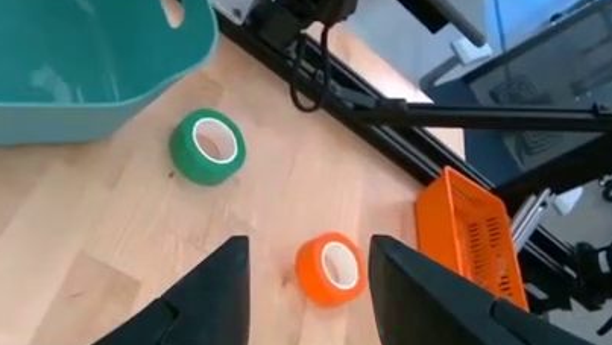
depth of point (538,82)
Approx. 231.8 cm.
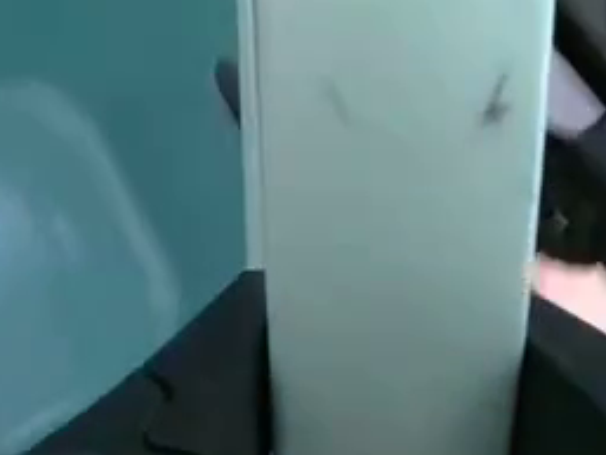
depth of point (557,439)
Approx. 8.0 cm.
